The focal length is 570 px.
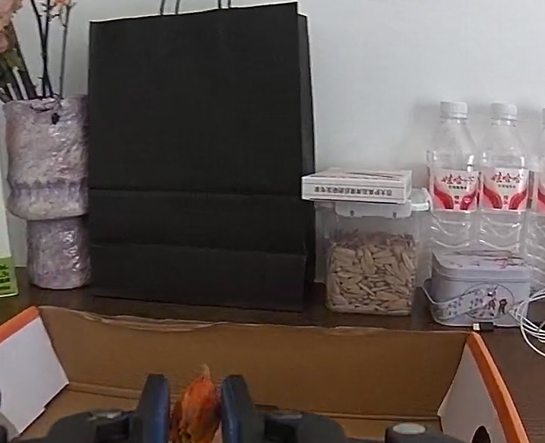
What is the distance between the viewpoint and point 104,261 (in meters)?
0.639

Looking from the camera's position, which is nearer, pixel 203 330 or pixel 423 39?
pixel 203 330

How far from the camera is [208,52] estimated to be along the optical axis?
57.5 cm

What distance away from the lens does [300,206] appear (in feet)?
1.899

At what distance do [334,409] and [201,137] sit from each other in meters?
0.324

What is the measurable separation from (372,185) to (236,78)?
18.0 centimetres

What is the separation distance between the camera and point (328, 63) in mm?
652

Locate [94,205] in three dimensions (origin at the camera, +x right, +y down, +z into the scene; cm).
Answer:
(-20.4, -1.9, 62.9)

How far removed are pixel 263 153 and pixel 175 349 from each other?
0.827ft

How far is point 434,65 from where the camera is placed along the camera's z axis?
0.629m

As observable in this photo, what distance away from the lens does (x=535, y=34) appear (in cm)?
59.7

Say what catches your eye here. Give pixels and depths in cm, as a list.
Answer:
- box (255, 346): 38.2 cm

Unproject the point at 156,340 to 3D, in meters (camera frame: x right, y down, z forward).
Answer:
(-0.082, 0.085, 0.392)

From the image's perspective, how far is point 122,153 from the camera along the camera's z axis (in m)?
0.612

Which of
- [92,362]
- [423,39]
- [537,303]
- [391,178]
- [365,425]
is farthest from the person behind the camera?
[423,39]

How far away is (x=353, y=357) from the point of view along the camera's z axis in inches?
14.68

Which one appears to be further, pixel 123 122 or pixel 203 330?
pixel 123 122

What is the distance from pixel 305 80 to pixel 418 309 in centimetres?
26.9
